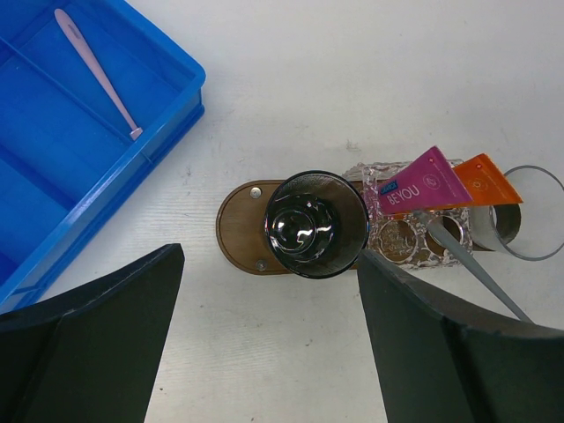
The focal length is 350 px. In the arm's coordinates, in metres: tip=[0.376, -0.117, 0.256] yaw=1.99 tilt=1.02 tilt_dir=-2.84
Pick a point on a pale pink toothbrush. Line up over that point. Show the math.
Pale pink toothbrush: pixel (65, 22)
Going straight down, the gripper lands at: (239, 257)
Offset right in the picture: about -0.189 m
Offset up in the picture: about 0.246 m
Picture right, in the arm's axes = (cos(yaw), sin(yaw)) = (cos(1.99), sin(1.99)) = (-0.407, 0.913)
Picture up, in the arm's axes = (-sin(yaw), cos(yaw)) = (-0.913, -0.407)
Move = offset right * picture right + offset up * picture up = -0.189 * (-0.407, 0.913) + 0.246 * (-0.913, -0.407) = (-0.148, -0.273) m
Target = tip + move = (0.376, -0.117) + (-0.148, -0.273) = (0.228, -0.390) m
Length of the move = sqrt((-0.148)^2 + (-0.273)^2) = 0.311 m
Lined up to begin with (within 0.02 m)? 0.311 >= 0.02, so no
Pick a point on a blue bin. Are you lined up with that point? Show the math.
Blue bin: pixel (71, 162)
Going straight down, the gripper lands at: (239, 257)
Offset right in the picture: about -0.176 m
Offset up in the picture: about 0.097 m
Picture right, in the arm's axes = (cos(yaw), sin(yaw)) = (cos(1.99), sin(1.99)) = (-0.407, 0.913)
Picture up, in the arm's axes = (-sin(yaw), cos(yaw)) = (-0.913, -0.407)
Move = offset right * picture right + offset up * picture up = -0.176 * (-0.407, 0.913) + 0.097 * (-0.913, -0.407) = (-0.017, -0.200) m
Target = tip + move = (0.376, -0.117) + (-0.017, -0.200) = (0.359, -0.317) m
Length of the move = sqrt((-0.017)^2 + (-0.200)^2) = 0.201 m
Lined up (within 0.02 m)? 0.201 >= 0.02, so no
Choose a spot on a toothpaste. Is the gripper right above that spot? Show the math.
Toothpaste: pixel (427, 184)
Going straight down, the gripper lands at: (239, 257)
Offset right in the picture: about 0.130 m
Offset up in the picture: about 0.055 m
Picture right, in the arm's axes = (cos(yaw), sin(yaw)) = (cos(1.99), sin(1.99)) = (-0.407, 0.913)
Picture up, in the arm's axes = (-sin(yaw), cos(yaw)) = (-0.913, -0.407)
Move = offset right * picture right + offset up * picture up = 0.130 * (-0.407, 0.913) + 0.055 * (-0.913, -0.407) = (-0.103, 0.096) m
Target = tip + move = (0.376, -0.117) + (-0.103, 0.096) = (0.273, -0.021) m
Length of the move = sqrt((-0.103)^2 + 0.096^2) = 0.141 m
Lined up (within 0.02 m)? 0.141 >= 0.02, so no
